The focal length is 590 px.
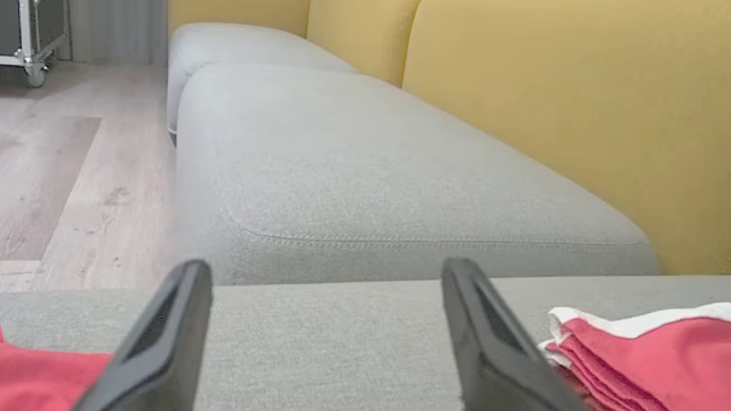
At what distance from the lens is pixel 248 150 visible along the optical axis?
0.79 meters

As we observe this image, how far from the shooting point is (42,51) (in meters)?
2.39

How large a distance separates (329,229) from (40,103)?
2.03m

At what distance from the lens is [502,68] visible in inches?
47.69

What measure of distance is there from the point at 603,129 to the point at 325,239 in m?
0.53

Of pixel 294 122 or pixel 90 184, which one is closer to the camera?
pixel 294 122

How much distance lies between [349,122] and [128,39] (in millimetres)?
2751

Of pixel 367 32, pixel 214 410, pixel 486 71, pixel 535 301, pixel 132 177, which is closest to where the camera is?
pixel 214 410

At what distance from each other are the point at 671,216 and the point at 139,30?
3.14 m

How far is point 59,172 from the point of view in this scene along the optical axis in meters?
1.57

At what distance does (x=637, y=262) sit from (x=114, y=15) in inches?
125.78

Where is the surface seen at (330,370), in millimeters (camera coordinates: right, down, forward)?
(-19, 88, 311)

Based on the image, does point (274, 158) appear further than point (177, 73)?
No

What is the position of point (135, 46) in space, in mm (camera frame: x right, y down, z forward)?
(-1292, -896, 3285)

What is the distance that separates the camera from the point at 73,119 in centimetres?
207.4

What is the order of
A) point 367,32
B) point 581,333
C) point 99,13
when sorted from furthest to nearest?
point 99,13, point 367,32, point 581,333

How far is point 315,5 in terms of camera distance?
8.463 feet

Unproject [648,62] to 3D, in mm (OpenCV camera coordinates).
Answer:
(394, -200, 860)

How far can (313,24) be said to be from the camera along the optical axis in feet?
8.52

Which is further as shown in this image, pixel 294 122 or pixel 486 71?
pixel 486 71

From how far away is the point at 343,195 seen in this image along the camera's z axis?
665 millimetres

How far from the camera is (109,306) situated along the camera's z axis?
351 mm

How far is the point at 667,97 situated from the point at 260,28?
2018 mm
